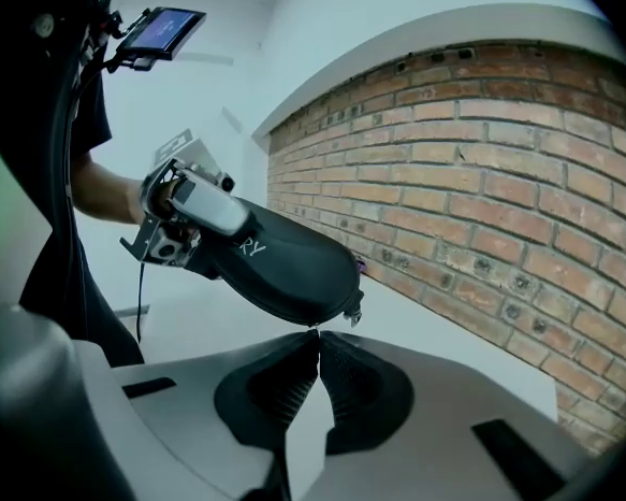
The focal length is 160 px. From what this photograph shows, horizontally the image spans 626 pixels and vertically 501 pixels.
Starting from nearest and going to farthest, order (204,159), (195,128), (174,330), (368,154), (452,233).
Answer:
(204,159)
(174,330)
(452,233)
(368,154)
(195,128)

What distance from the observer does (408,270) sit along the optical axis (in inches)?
15.85

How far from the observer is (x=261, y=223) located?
11.2 centimetres

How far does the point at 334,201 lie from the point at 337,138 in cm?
25.4

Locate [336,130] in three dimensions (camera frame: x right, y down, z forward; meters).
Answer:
(0.090, -0.473, 0.551)

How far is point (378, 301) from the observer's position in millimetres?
397

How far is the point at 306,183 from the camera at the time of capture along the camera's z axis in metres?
0.767

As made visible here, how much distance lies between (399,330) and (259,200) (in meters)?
1.272

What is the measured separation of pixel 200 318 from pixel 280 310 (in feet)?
1.044

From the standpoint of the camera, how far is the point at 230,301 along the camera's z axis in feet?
1.184

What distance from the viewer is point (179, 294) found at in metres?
0.355

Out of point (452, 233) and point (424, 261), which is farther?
point (424, 261)

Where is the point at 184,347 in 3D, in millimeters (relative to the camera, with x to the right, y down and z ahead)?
(-233, 173, 221)

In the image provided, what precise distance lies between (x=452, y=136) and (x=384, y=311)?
1.483ft

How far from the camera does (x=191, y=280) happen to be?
42.4 centimetres

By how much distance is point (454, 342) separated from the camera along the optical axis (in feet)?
0.821

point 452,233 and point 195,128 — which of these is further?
point 195,128

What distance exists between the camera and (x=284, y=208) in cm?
100.9

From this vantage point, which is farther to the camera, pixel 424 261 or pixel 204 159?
pixel 424 261

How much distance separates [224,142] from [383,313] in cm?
146.8

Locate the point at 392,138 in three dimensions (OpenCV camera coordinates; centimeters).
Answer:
(22.6, -32.4, 38.2)

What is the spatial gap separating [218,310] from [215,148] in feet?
4.178

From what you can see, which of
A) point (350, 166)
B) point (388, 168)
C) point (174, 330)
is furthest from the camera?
point (350, 166)
